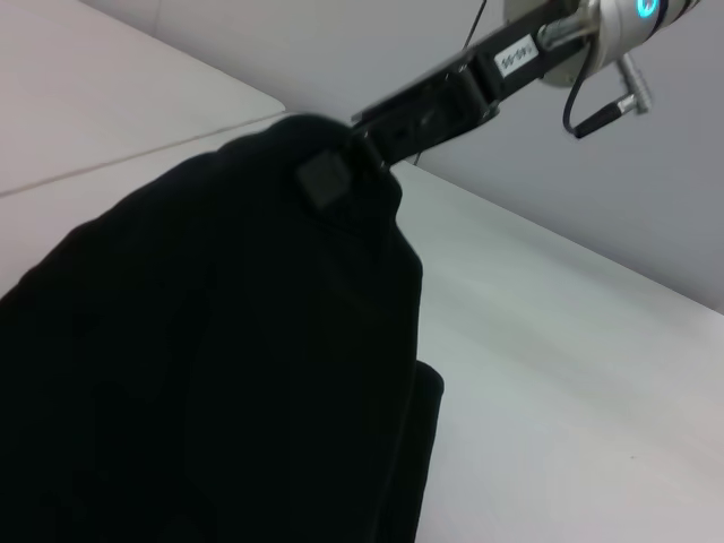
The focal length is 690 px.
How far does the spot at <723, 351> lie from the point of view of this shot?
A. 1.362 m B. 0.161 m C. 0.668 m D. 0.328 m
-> C. 0.668 m
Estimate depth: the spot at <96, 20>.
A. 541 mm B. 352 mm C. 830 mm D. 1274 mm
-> C. 830 mm
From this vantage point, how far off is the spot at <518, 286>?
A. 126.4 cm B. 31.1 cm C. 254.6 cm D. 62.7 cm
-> D. 62.7 cm
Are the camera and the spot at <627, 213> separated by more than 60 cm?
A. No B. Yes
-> B. Yes
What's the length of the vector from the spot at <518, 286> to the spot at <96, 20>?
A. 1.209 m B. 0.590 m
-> B. 0.590 m
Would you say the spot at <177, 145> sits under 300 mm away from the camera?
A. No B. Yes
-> A. No
